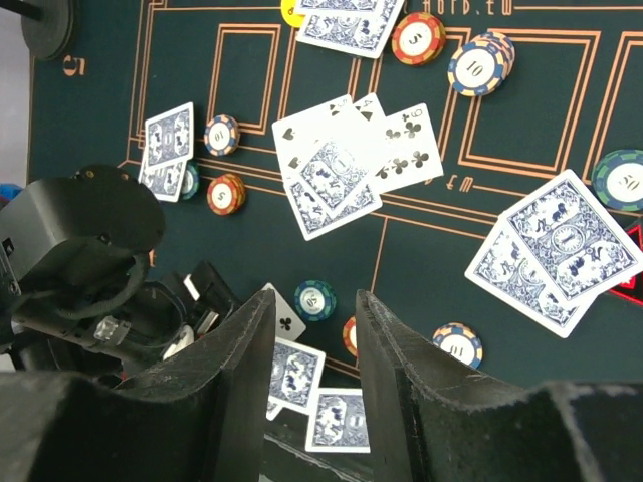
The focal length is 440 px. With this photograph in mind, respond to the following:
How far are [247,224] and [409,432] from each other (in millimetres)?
413

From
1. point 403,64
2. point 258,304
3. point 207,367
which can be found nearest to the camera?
point 207,367

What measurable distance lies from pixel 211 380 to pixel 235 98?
0.43 m

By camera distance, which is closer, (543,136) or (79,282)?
(79,282)

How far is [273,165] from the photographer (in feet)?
1.46

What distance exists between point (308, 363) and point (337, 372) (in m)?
0.04

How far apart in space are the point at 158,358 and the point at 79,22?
0.49 metres

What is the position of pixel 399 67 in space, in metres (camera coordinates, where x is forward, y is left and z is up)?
(0.380, -0.067, 0.150)

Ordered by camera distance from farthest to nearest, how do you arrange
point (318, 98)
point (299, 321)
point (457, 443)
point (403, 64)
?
point (299, 321) → point (318, 98) → point (403, 64) → point (457, 443)

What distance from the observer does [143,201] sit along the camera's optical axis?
0.24 meters

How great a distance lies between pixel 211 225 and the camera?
19.22 inches

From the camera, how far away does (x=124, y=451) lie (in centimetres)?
4.1

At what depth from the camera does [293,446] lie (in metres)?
0.46

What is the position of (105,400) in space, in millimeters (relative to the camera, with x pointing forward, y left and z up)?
(38, 19, -14)

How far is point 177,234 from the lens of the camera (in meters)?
0.51

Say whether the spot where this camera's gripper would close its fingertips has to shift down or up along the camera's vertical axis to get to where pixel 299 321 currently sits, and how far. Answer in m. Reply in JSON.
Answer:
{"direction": "down", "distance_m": 0.054}

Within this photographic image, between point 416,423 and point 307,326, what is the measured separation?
0.39 meters

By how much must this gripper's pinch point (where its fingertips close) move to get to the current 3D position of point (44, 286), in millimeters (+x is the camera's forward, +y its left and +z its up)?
(79, 143, 4)

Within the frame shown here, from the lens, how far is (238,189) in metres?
0.46

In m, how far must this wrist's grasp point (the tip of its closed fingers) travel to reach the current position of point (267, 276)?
0.32

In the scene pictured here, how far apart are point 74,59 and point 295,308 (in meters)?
0.45

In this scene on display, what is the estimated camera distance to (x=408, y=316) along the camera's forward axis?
0.39m

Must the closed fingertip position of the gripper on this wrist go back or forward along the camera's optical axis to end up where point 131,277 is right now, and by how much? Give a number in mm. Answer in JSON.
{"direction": "forward", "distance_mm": 105}

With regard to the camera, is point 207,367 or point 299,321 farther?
point 299,321

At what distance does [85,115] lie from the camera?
572 millimetres

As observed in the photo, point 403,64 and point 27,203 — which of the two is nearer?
point 27,203

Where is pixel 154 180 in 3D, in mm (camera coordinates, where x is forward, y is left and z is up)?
(503, 194, 70)
